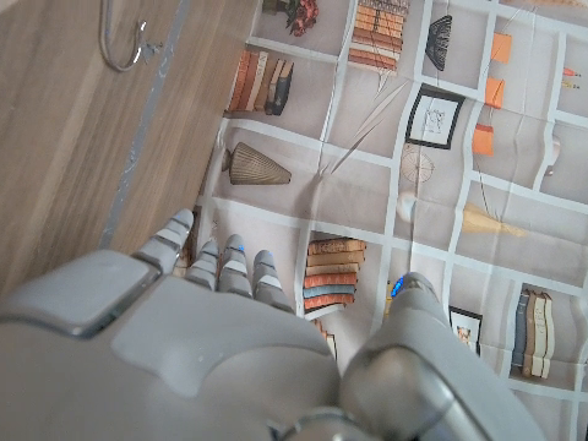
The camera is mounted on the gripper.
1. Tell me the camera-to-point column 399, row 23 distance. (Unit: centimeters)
Roughly 60.2 centimetres.
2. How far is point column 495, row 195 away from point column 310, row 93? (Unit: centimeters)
Roughly 41.8 centimetres.
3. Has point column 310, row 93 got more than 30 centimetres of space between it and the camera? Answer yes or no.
Yes.
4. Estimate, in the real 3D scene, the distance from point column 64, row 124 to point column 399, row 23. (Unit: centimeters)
Roughly 65.8 centimetres.
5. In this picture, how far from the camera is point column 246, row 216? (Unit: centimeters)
Roughly 50.6 centimetres.
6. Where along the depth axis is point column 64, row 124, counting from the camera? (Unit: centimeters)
Roughly 14.9 centimetres.
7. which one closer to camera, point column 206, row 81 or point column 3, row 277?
Point column 3, row 277.
